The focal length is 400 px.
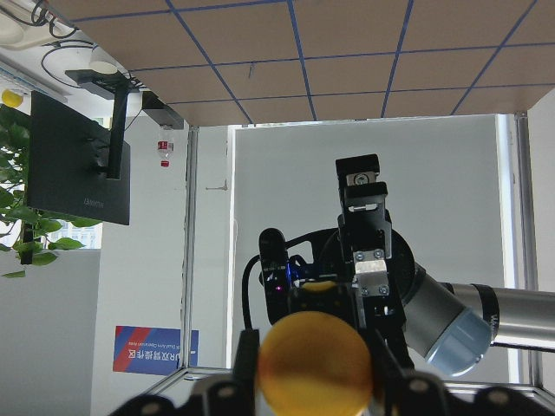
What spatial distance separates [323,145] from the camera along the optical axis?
2.575 m

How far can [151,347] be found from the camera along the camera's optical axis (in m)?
2.547

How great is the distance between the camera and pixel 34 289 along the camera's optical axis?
110.47 inches

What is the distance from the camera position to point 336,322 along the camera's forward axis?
0.473ft

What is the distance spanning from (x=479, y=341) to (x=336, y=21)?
0.712m

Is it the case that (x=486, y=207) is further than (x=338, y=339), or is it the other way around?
(x=486, y=207)

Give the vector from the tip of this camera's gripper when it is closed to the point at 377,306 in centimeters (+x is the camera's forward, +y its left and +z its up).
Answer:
(10.1, -5.2, -0.6)

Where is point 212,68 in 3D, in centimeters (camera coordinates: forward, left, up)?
(108.2, 18.0, 37.6)

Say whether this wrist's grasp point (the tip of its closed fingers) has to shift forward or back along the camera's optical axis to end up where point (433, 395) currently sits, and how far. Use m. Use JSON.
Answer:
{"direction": "back", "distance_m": 0.053}

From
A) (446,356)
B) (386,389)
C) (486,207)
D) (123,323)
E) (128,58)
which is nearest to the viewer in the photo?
(386,389)

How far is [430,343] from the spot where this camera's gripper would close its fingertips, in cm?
30.7

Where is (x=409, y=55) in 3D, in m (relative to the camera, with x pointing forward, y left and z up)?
(1.007, -0.326, 0.383)

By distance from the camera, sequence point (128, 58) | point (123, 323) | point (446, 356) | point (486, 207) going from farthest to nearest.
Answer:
point (123, 323) > point (486, 207) > point (128, 58) > point (446, 356)

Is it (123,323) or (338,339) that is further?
(123,323)

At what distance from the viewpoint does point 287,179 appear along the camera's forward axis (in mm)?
2588

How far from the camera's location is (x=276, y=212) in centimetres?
257.7

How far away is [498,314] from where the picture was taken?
0.531 metres

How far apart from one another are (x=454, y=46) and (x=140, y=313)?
2343 mm

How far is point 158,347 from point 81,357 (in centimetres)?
59.5

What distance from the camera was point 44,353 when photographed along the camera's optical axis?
2.738 m

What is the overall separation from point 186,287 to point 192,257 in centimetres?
10.6

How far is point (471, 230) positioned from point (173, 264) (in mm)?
1832

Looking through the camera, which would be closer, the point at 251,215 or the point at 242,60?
the point at 242,60

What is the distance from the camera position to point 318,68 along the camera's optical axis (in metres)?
1.085

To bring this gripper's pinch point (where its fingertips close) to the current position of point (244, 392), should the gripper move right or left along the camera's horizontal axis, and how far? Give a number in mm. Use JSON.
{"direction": "left", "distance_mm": 22}

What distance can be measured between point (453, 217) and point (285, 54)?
1.776 metres

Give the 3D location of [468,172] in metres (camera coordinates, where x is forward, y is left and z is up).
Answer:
(2.411, -1.132, 0.211)
